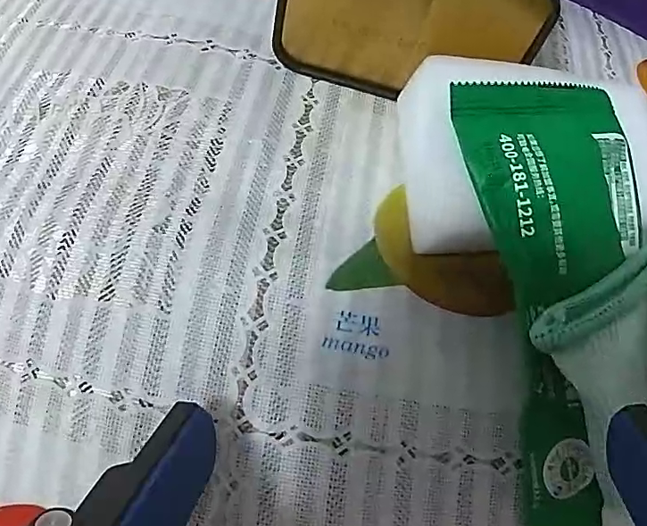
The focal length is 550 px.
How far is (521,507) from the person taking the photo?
12.3cm

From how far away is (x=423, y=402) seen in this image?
134mm

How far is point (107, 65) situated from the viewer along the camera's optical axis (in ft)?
0.56

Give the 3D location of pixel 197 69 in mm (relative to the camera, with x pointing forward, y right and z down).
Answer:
(175, -44, -65)

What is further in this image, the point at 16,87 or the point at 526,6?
the point at 16,87

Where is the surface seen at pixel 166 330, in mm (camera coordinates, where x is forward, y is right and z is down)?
(133, -40, 17)

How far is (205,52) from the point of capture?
0.18m

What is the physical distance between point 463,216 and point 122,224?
91 millimetres

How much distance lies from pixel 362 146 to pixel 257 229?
46 mm

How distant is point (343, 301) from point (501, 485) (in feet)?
0.21

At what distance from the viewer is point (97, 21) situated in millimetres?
180

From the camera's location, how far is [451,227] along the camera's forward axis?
0.14 meters

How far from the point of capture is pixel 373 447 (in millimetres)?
127

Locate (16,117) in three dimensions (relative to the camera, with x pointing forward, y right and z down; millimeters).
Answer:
(156, -103, -46)

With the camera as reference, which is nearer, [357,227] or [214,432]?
[214,432]

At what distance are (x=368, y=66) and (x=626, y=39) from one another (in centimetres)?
15.5

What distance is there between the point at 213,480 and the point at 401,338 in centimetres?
6.0

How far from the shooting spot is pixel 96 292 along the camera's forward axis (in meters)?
0.14

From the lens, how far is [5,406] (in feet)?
0.39

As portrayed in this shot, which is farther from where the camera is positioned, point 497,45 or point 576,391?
point 497,45

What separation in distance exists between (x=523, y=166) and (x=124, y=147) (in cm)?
11.4
